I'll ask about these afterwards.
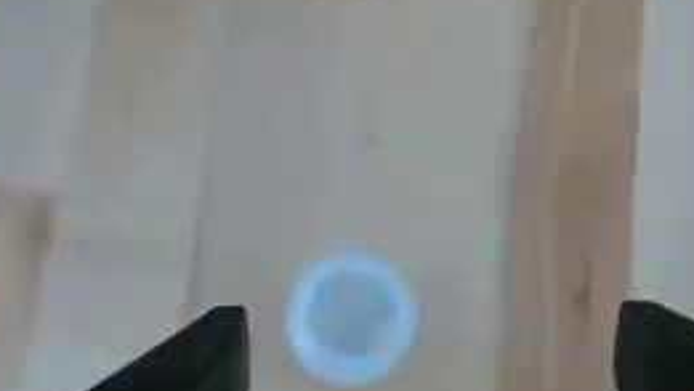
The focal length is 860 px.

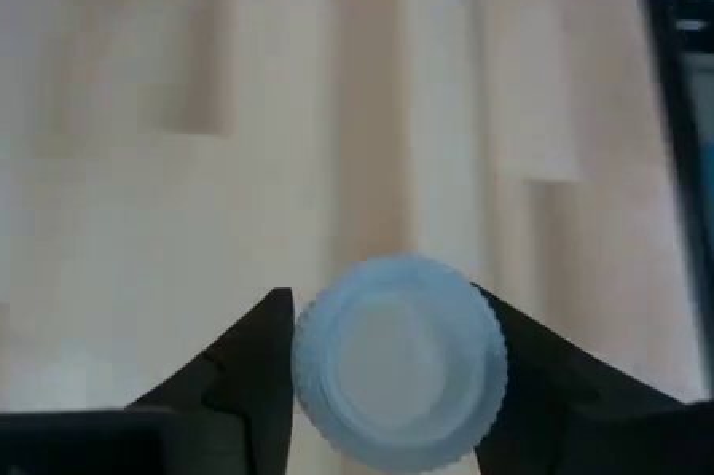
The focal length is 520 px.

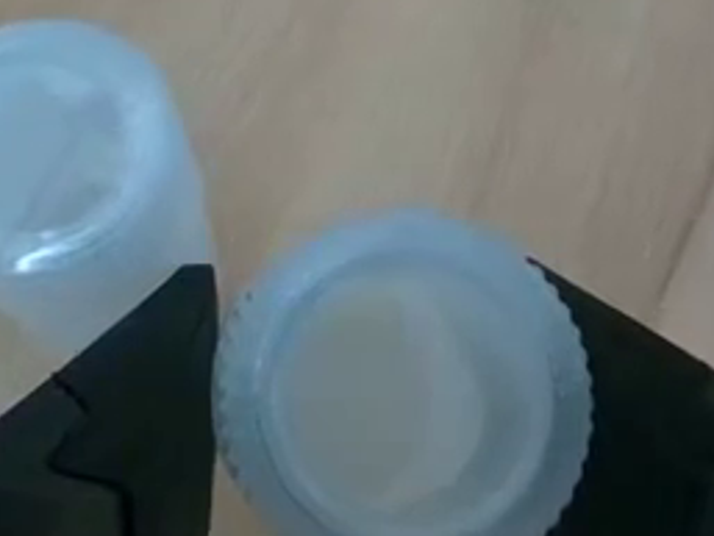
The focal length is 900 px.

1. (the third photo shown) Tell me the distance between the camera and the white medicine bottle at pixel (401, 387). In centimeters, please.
7.3
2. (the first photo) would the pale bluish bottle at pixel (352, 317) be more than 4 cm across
No
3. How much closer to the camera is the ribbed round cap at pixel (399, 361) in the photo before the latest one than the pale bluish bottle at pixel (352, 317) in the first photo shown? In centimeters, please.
12.9
